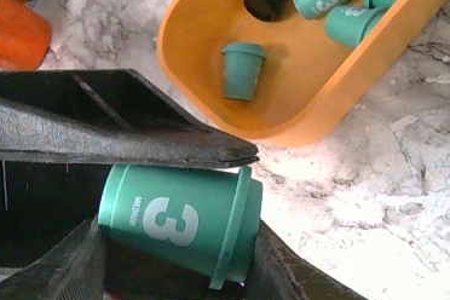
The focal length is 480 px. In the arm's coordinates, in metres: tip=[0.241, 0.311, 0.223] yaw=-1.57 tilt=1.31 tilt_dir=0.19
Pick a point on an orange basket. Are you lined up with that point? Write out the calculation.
Orange basket: at (330, 87)
Where the gripper would land, going straight down: (163, 232)
Gap right in the picture ≈ 0.017 m
Gap up in the picture ≈ 0.113 m
Picture right, in the arm's axes = (cos(yaw), sin(yaw)) = (cos(-1.57), sin(-1.57)) = (0.001, -1.000)
Picture up, in the arm's axes = (-sin(yaw), cos(yaw)) = (1.000, 0.001)
Move = gap right × picture right + gap up × picture up = 0.017 × (0.001, -1.000) + 0.113 × (1.000, 0.001) = (0.113, -0.017) m
Target = tip + move = (0.241, 0.311) + (0.113, -0.017) = (0.354, 0.294) m
Distance to move = √(0.113² + (-0.017)²) = 0.114 m
Lined up (within 0.02 m)? 0.114 ≥ 0.02, so no
